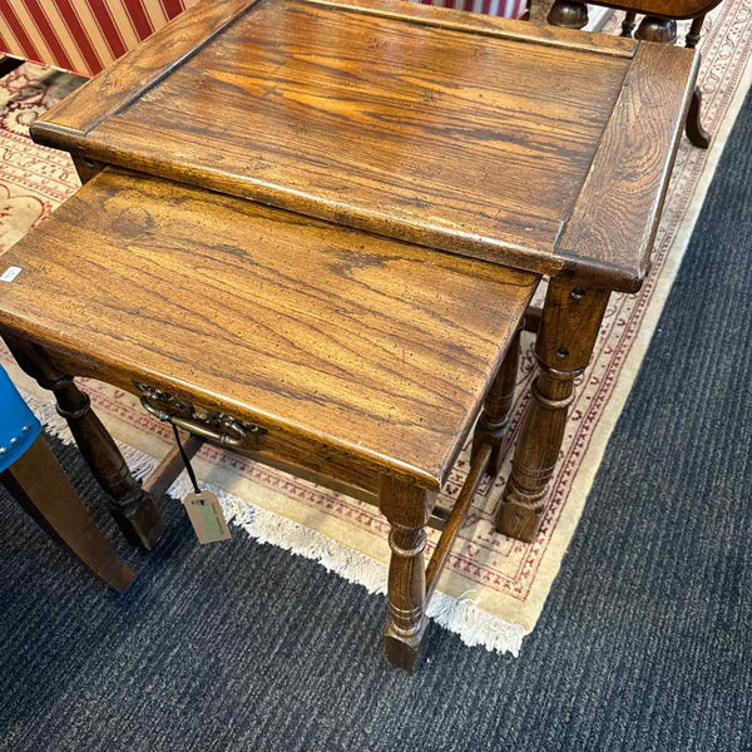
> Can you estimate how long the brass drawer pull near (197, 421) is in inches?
about 4.5 inches
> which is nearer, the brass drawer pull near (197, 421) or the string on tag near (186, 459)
the brass drawer pull
